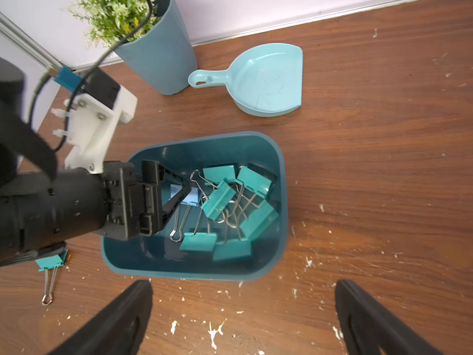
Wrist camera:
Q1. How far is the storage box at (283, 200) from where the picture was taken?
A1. 21.6 cm

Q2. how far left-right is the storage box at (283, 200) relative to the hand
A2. 5.5 cm right

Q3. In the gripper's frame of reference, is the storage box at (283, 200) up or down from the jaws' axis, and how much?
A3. 2.9 cm down

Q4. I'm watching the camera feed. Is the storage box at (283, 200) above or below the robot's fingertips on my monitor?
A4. above

